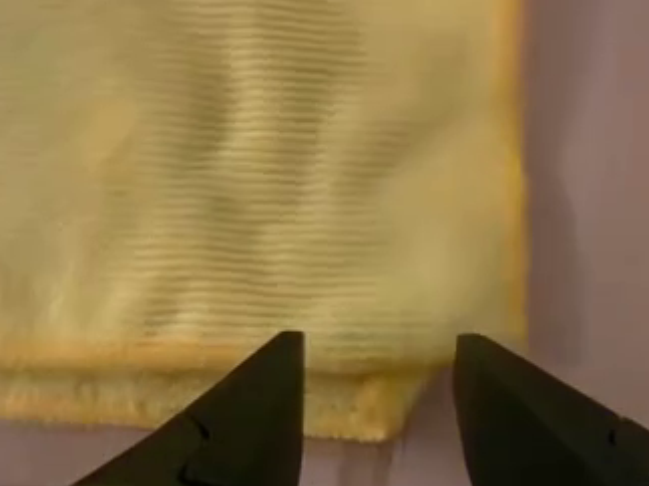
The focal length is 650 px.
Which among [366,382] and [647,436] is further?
[366,382]

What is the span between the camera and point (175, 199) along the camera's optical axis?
0.122 metres

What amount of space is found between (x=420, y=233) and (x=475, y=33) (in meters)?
0.042

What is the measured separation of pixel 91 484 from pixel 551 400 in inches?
2.09

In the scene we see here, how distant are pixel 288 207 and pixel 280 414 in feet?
0.179

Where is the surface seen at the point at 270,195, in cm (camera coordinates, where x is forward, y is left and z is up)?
(12.4, 1.0, 0.9)

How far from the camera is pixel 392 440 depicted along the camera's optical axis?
0.127 meters

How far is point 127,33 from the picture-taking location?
0.404 ft

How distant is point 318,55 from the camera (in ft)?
0.415

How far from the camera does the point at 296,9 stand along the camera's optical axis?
0.126 meters

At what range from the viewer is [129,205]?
121 millimetres

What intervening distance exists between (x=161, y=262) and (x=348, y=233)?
0.035 m

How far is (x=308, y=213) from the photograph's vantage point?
0.124m

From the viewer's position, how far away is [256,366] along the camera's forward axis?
88 millimetres

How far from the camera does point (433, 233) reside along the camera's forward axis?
12.5 centimetres

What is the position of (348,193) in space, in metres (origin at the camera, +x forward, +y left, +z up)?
(0.125, -0.005, 0.009)

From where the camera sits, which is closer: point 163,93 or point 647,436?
point 647,436

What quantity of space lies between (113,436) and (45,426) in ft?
0.042

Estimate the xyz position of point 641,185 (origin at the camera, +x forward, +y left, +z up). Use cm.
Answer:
(13.3, -6.5, 1.2)

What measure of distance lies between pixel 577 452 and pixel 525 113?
8.2cm
